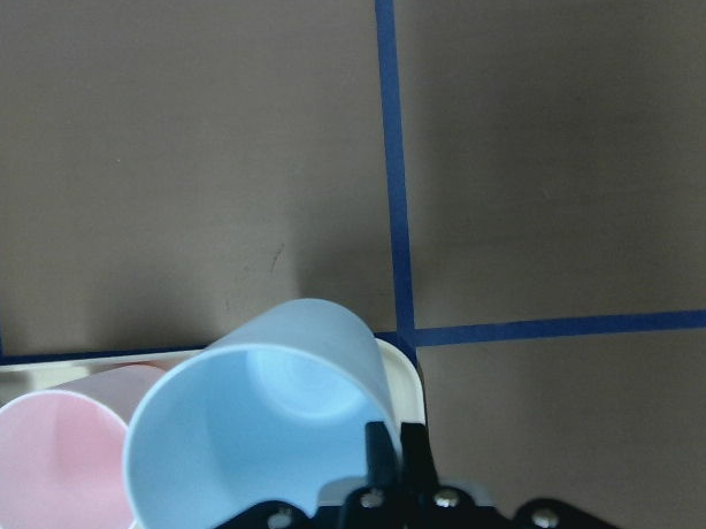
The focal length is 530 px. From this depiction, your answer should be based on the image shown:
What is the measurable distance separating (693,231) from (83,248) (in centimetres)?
33.8

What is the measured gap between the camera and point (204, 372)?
191 mm

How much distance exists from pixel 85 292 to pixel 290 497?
18.8 centimetres

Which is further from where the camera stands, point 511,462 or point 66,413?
point 511,462

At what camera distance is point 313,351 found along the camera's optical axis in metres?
0.150

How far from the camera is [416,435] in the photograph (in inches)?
5.81

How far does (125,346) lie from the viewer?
1.012ft

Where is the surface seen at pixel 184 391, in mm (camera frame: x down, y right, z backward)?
(42, -56, -179)

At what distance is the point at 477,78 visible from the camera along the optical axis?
0.937 feet

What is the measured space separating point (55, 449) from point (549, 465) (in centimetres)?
26.3

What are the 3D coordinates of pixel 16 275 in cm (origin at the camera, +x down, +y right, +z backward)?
(0.6, -19.3, -30.9)

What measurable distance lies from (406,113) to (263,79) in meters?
0.080

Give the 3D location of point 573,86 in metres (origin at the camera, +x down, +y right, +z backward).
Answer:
(-0.095, 0.118, -0.283)

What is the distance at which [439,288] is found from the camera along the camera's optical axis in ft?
0.970

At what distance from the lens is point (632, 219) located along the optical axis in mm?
287

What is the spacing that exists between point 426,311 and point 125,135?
0.194 metres

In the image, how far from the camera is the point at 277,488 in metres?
0.192

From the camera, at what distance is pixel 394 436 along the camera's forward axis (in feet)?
0.470

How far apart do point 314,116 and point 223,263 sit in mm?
96

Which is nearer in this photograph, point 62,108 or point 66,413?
point 66,413
